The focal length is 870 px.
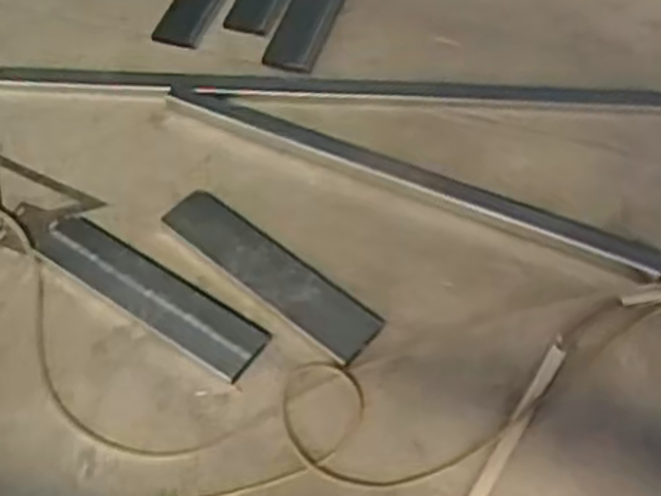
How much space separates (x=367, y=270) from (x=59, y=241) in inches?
21.30

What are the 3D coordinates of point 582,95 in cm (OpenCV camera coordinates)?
(49.7, -30.1, 172.6)

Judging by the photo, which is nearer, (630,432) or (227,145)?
(630,432)

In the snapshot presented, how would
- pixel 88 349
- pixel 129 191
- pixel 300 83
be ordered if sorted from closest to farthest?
pixel 88 349 → pixel 129 191 → pixel 300 83

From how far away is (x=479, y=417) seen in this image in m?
1.322

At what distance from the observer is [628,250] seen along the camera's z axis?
4.939 feet

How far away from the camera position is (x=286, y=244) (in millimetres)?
1508

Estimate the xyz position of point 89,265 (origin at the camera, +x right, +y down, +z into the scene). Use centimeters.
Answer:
(-41.2, 3.1, 148.1)

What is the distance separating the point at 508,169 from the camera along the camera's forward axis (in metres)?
1.603

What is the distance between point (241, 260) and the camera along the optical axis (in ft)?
4.833

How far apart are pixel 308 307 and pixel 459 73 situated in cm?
60.3

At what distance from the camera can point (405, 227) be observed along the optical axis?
1.546 m

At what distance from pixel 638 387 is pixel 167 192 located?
33.89 inches

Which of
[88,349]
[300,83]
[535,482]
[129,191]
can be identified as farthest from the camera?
[300,83]

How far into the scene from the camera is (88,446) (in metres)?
1.313

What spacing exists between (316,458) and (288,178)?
53.6 cm

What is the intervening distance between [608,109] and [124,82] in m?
0.954

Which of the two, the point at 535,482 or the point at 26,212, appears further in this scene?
the point at 26,212

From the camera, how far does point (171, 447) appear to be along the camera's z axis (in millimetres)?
1307

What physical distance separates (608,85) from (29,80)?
1.153 metres

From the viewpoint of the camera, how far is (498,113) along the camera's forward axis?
1674mm

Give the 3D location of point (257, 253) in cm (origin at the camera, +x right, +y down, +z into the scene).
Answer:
(-12.5, 0.9, 148.0)
